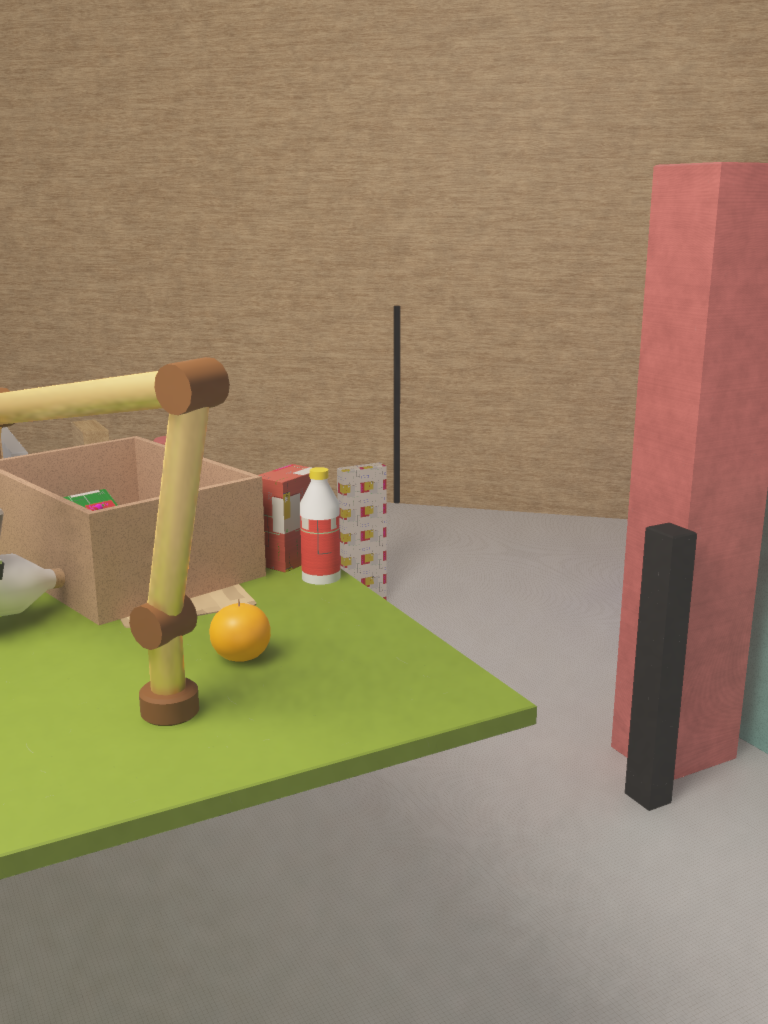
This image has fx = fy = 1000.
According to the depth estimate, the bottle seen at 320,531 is 1.60 meters from the camera.
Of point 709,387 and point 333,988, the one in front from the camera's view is point 333,988.
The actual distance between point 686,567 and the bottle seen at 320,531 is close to 1.08 meters.
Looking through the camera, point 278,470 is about 1.71 meters away.
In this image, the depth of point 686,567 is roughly 2.32 meters.
